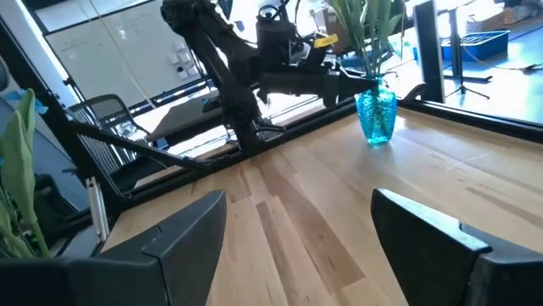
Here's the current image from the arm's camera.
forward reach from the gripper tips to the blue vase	0.40 m
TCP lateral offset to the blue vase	Right 0.17 m
